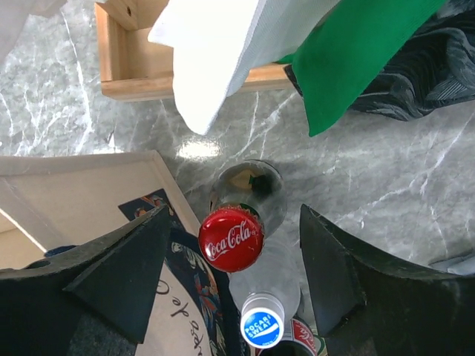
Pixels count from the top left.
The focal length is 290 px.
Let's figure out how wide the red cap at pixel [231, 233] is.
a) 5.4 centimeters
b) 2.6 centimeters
b)

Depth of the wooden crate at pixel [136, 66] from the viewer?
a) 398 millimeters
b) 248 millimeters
a)

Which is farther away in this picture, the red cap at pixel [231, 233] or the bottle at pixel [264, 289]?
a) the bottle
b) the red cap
a)

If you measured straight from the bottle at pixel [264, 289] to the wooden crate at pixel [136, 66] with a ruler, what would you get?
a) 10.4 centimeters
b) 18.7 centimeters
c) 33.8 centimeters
c)

